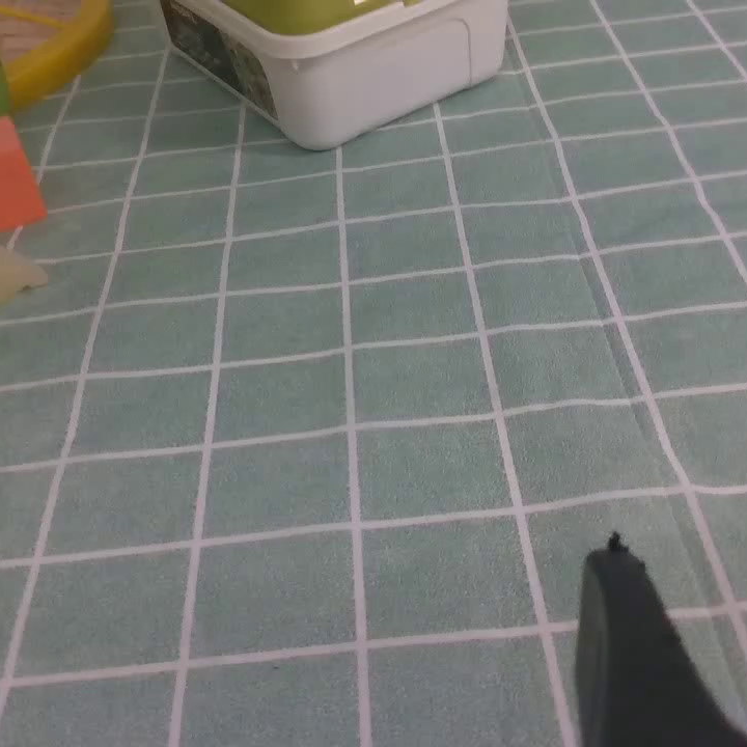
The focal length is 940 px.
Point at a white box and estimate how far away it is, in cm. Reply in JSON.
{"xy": [332, 81], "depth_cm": 41.6}
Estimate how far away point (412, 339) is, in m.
0.34
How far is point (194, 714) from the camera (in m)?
0.24
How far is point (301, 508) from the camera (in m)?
0.29
